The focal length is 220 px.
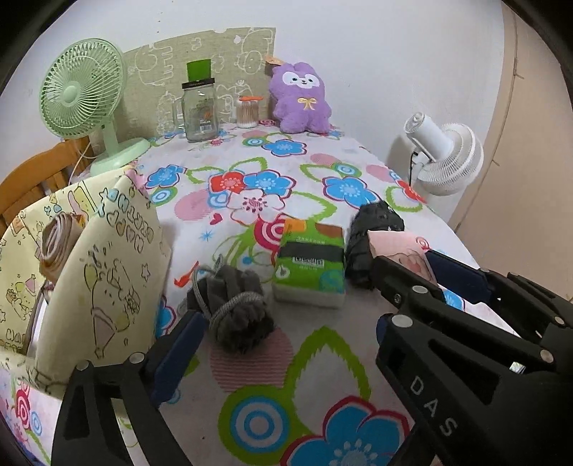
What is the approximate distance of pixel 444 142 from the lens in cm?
49.8

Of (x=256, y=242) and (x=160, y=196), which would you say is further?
(x=160, y=196)

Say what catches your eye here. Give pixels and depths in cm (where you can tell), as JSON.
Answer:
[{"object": "purple plush toy", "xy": [301, 98], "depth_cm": 41.0}, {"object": "white fan", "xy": [448, 157], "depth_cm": 51.3}, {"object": "green desk fan", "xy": [82, 96]}, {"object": "dark lid", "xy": [198, 83], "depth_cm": 31.9}, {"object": "cream fabric storage box", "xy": [107, 265], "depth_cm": 8.9}, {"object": "green tissue pack", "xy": [310, 267], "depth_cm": 16.1}]

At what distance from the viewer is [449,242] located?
9.01 inches

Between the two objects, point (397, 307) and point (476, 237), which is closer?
point (397, 307)

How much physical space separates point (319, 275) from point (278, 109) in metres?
0.44

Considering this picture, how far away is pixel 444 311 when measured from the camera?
6.1 cm

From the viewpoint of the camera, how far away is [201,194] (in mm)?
267

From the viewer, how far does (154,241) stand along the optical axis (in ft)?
0.51

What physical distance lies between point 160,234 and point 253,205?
113mm

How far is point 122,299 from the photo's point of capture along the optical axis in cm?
9.9

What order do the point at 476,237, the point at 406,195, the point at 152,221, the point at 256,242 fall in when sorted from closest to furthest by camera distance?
the point at 152,221 < the point at 256,242 < the point at 406,195 < the point at 476,237

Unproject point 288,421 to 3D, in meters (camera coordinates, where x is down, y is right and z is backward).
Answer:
(0.107, 0.000, -0.109)

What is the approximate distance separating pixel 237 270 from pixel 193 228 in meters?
0.10

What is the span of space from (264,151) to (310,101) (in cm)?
18.9

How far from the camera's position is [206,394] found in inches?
4.61

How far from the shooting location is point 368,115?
593mm

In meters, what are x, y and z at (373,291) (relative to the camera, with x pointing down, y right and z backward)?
(0.036, 0.074, -0.179)
